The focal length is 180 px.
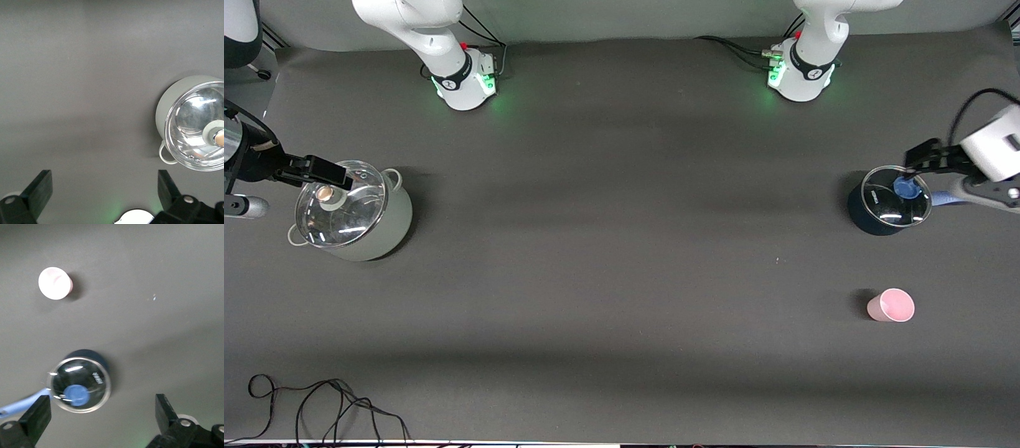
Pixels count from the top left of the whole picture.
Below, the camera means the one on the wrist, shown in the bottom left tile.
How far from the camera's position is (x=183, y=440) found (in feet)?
0.288

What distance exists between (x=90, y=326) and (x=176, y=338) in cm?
26.9

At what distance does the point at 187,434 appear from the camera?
9.4 centimetres

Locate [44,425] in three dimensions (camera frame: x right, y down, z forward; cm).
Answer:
(-5.2, 7.0, 14.0)

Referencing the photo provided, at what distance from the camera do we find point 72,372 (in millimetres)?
497

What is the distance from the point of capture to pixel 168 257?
0.503 m

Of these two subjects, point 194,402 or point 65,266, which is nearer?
point 65,266

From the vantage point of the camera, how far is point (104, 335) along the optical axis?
1.825 feet

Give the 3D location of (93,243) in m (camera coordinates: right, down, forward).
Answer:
(-0.050, -0.252, 0.496)

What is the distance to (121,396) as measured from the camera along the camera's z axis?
0.604 metres

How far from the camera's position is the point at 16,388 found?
59.8 centimetres

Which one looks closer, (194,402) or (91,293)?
(91,293)

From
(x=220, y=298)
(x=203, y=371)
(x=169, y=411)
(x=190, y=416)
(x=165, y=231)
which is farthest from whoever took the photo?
(x=190, y=416)

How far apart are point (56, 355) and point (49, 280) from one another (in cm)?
23.1

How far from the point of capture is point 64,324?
0.549 metres

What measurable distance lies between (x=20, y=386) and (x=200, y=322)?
0.613 m

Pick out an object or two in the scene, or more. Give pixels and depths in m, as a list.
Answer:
- light blue handle (15, 406): 0.532 m
- saucepan (80, 380): 0.498 m

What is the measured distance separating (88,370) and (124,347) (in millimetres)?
139
